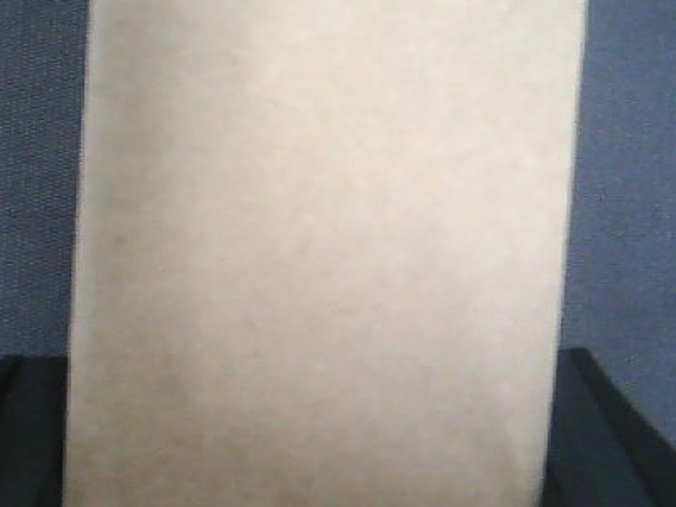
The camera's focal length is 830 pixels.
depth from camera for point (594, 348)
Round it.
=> I'd estimate 37 centimeters.
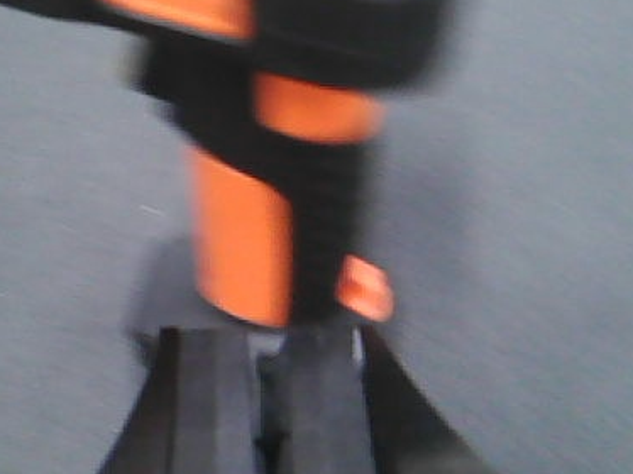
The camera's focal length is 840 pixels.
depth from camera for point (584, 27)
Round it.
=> I'd estimate 37 centimeters.
